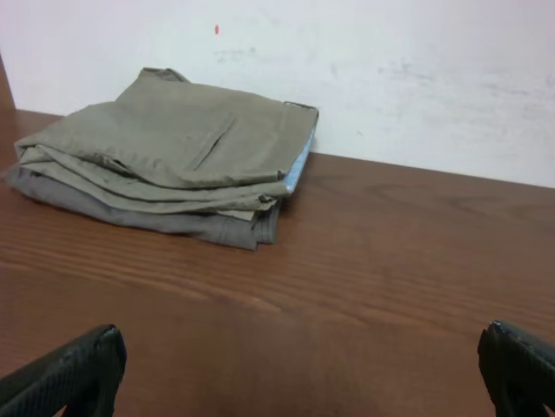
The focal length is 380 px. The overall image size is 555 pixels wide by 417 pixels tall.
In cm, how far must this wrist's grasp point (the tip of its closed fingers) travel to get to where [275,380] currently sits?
19.0

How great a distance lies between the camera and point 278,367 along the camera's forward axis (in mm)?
272

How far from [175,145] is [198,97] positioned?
0.324 feet

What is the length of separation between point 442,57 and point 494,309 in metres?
0.34

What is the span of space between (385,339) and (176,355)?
0.16 m

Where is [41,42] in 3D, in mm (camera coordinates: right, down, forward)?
(-355, -250, 587)

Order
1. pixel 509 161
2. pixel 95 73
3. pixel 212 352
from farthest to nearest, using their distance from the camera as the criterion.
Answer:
pixel 95 73
pixel 509 161
pixel 212 352

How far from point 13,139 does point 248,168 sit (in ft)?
1.24

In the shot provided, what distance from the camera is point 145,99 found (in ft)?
1.66

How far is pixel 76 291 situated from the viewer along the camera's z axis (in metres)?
0.32

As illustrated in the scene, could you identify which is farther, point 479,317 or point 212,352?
point 479,317

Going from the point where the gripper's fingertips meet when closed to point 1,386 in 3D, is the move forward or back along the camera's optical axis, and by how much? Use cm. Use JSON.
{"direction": "back", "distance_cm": 2.8}

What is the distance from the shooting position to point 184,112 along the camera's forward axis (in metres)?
0.49

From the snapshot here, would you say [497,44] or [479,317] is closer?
[479,317]

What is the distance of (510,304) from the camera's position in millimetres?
341

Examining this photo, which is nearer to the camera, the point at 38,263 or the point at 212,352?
the point at 212,352

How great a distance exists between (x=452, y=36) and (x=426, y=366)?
0.42 meters

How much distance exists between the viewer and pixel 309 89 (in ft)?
1.79

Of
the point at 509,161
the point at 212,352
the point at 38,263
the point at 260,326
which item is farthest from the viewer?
the point at 509,161

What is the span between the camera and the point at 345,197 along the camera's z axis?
0.49 m

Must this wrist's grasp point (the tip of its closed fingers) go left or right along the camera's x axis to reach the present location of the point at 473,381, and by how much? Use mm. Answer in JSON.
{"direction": "right", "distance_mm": 141}

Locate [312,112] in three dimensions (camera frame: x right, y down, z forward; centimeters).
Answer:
(4.9, -12.9, 50.5)

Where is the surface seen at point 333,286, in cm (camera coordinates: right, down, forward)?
(5.3, 7.3, 34.7)

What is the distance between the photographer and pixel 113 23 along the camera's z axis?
55.1 cm

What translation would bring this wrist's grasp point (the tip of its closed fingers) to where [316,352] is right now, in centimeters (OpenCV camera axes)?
(2.4, 7.6, 19.0)

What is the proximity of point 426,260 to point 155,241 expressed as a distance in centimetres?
28.2

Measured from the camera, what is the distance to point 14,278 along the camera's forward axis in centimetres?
33.3
